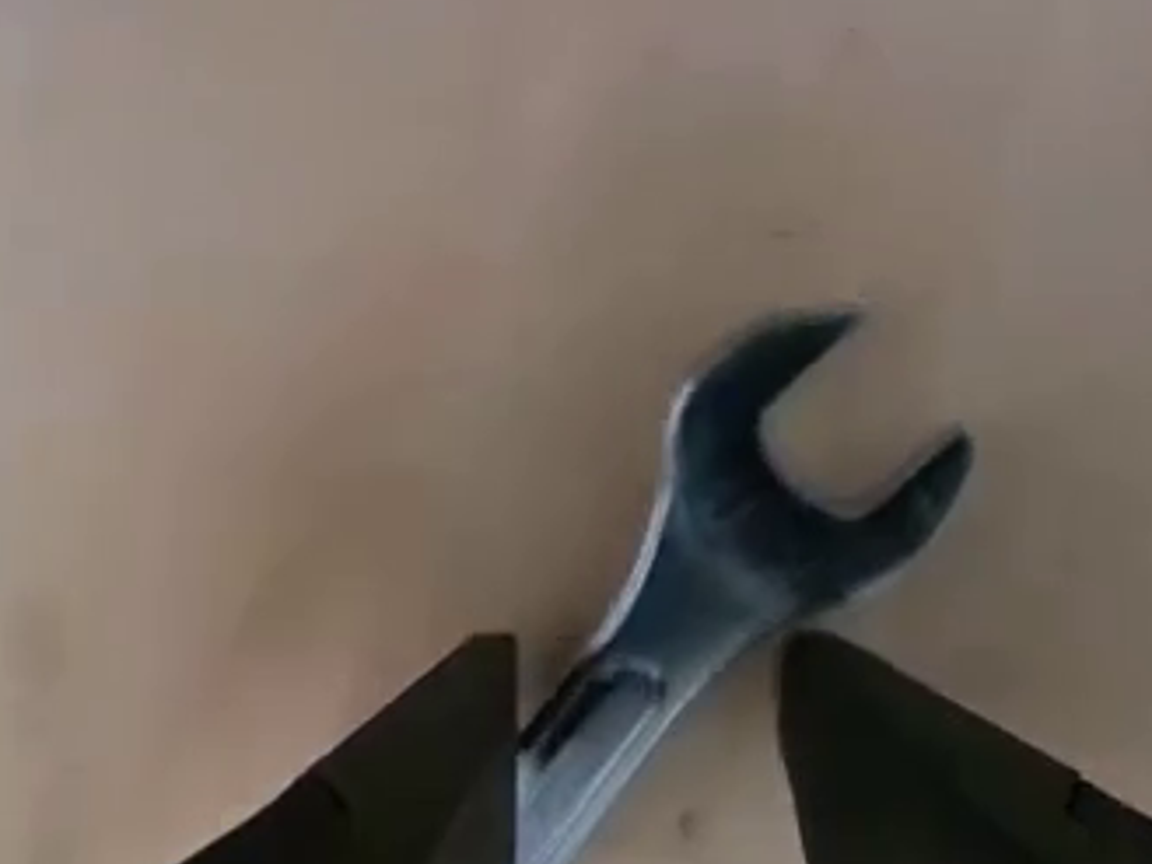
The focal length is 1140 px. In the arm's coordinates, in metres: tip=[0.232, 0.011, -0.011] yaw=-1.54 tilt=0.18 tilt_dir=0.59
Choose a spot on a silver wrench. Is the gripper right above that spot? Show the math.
Silver wrench: pixel (754, 557)
Where the gripper would land: (670, 697)
Error right in the picture ≈ 0.007 m
Error up in the picture ≈ 0.016 m
Picture right, in the arm's axes = (cos(yaw), sin(yaw)) = (cos(-1.54), sin(-1.54)) = (0.031, -1.000)
Picture up, in the arm's axes = (-sin(yaw), cos(yaw)) = (1.000, 0.031)
Move = error right * picture right + error up * picture up = 0.007 * (0.031, -1.000) + 0.016 * (1.000, 0.031) = (0.016, -0.007) m
New position = tip + move = (0.232, 0.011) + (0.016, -0.007) = (0.248, 0.004) m
Length of the move = sqrt(0.016^2 + (-0.007)^2) = 0.017 m
Lined up (within 0.02 m)? 0.017 < 0.02, so yes
